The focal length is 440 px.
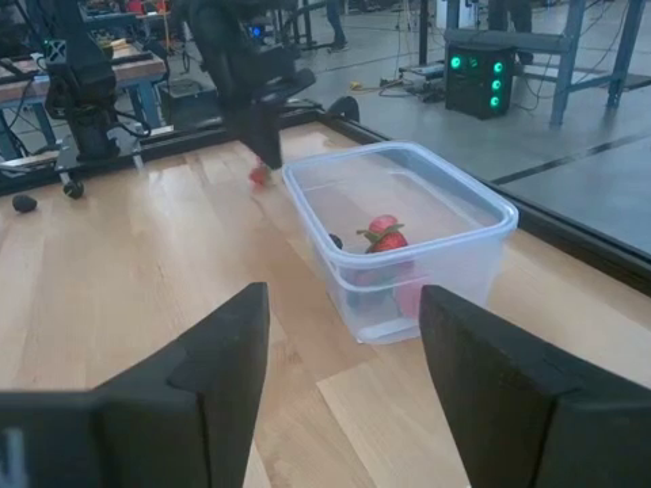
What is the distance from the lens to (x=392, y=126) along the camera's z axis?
11.819 feet

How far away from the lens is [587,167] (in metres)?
2.624

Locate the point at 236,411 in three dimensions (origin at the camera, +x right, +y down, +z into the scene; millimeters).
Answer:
(-16, 29, 77)

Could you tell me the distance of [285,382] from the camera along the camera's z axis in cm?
28.6

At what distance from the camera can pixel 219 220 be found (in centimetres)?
49.0

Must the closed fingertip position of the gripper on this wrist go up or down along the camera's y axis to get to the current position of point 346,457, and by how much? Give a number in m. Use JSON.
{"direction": "down", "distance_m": 0.098}

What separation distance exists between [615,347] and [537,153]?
288.2 cm

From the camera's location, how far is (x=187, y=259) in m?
0.423

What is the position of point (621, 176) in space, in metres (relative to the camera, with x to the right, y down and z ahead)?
(1.619, -0.368, 2.484)

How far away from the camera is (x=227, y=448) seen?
0.237 feet

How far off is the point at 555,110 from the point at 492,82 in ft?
1.646

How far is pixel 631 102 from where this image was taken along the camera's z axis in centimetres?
353.1

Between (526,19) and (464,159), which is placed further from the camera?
(526,19)

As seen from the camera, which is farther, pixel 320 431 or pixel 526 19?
pixel 526 19

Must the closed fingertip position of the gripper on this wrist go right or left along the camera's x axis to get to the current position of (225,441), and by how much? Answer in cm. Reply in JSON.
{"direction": "left", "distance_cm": 2.1}

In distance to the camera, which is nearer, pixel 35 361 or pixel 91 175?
pixel 35 361

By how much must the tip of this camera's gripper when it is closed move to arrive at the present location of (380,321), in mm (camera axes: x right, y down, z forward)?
(31, 33, 183)

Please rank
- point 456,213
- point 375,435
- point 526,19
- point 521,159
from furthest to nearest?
point 526,19 > point 521,159 > point 456,213 > point 375,435

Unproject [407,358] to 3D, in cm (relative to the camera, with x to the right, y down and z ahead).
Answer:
(5.5, 7.7, 30.0)

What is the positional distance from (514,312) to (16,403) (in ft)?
1.123

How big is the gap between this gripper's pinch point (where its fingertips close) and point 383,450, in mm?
166

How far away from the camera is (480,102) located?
3.497 metres

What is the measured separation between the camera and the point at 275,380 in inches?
11.42

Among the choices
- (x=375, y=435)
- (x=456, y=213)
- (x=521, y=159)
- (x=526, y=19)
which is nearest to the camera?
(x=375, y=435)

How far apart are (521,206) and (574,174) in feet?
8.178

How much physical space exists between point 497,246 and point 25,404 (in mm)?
273

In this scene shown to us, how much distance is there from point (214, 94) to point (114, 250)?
7.86 inches
